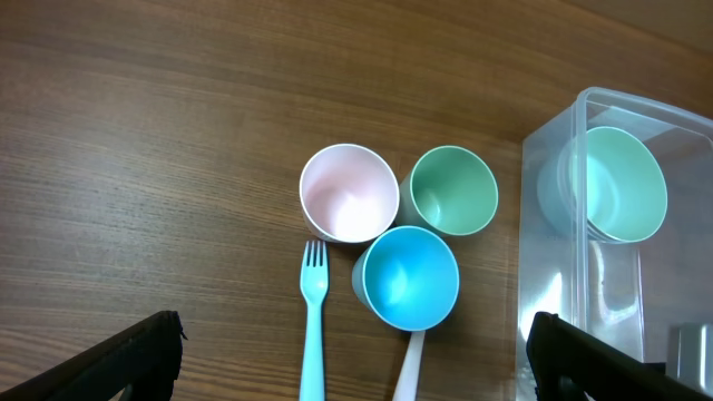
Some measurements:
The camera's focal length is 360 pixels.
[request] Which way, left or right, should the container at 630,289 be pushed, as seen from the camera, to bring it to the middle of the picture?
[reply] left
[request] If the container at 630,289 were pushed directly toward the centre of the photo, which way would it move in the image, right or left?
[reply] left
